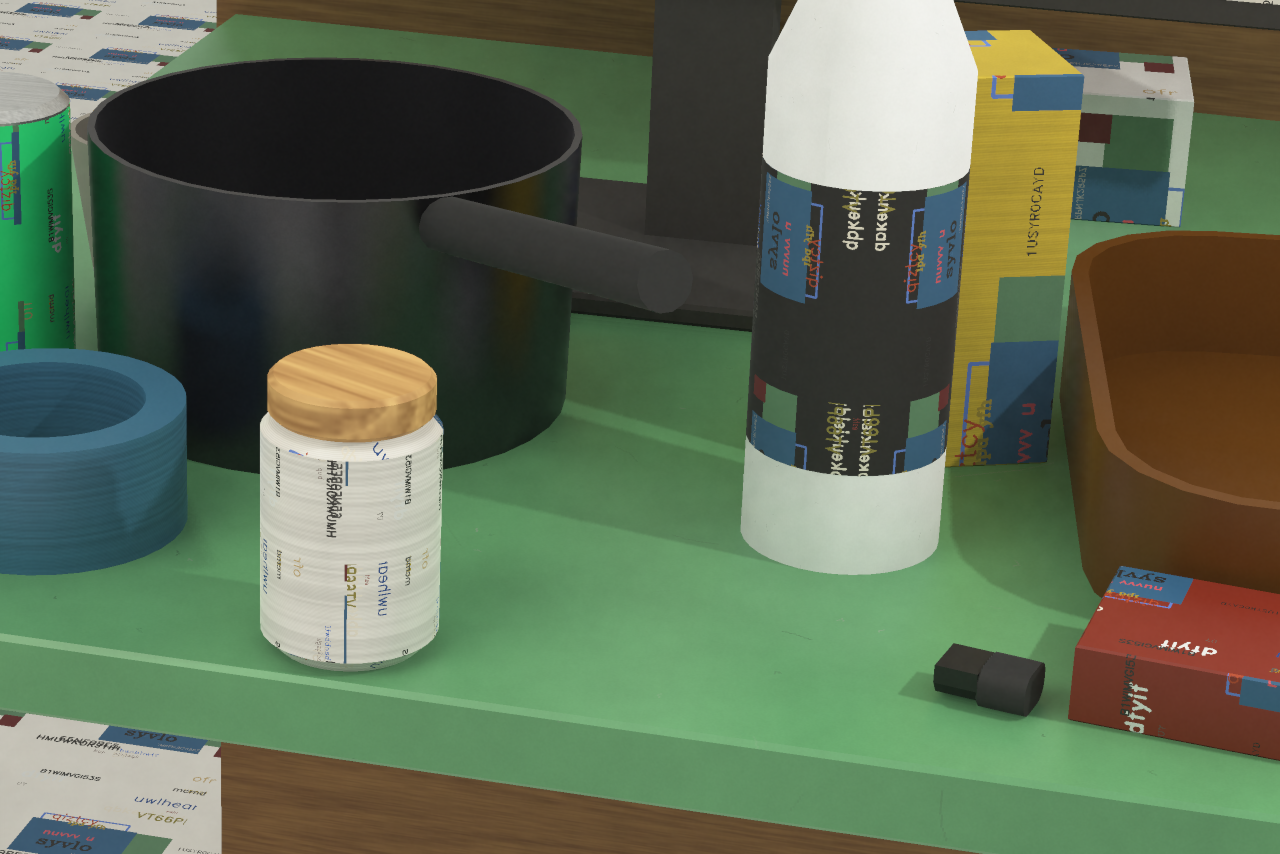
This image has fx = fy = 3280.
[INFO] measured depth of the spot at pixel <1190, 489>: 45.8 inches
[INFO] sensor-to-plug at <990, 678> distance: 43.9 inches
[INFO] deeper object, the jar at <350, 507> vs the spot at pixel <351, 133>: The spot at pixel <351, 133>
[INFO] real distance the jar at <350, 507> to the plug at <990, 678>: 8.9 inches
